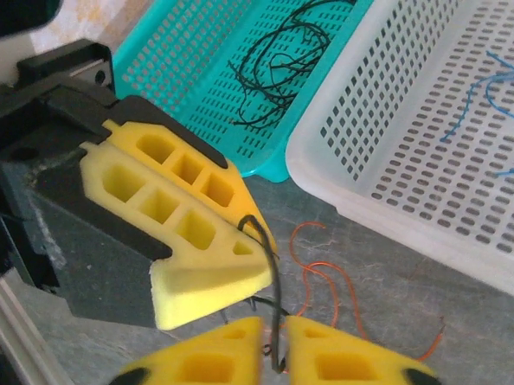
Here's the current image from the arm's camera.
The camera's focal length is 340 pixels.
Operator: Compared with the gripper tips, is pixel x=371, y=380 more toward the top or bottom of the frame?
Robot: Bottom.
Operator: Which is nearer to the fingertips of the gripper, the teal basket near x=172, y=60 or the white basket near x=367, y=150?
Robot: The white basket.
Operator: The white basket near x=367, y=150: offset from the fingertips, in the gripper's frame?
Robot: Right: 8.7 cm, down: 2.2 cm, forward: 24.1 cm.
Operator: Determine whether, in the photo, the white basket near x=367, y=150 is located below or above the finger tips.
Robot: Above.
